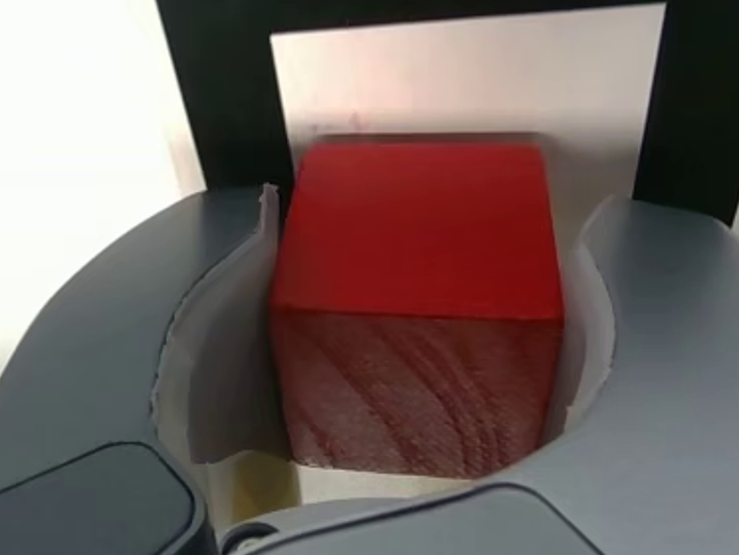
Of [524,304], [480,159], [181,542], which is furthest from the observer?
[480,159]

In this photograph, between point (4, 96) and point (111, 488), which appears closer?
point (111, 488)

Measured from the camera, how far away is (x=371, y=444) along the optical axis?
124 millimetres

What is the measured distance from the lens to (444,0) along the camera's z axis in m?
0.12

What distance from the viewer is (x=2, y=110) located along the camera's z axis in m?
0.14

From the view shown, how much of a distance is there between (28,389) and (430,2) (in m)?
0.08

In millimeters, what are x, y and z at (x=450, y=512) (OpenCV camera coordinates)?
(6, 19, 63)

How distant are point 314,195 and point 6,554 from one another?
0.07m

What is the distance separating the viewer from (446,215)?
4.71 inches

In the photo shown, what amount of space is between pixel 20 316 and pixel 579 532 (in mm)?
156

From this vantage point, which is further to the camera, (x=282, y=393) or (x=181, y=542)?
(x=282, y=393)

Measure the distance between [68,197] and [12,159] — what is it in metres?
0.01

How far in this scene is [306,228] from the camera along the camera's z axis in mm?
119

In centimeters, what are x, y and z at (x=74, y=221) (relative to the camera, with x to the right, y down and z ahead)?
(-6.3, -1.2, 15.8)

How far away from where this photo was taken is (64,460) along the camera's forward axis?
2.86 inches

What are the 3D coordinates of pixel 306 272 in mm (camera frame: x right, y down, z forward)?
(-9, -1, 112)

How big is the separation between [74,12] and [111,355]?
0.233ft

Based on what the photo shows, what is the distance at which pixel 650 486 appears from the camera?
6.6cm

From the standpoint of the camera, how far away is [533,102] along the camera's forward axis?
0.13m

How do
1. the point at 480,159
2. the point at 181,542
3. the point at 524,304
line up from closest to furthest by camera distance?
the point at 181,542, the point at 524,304, the point at 480,159

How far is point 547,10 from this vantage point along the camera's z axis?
123 millimetres

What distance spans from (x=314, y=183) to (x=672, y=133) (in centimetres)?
6.1
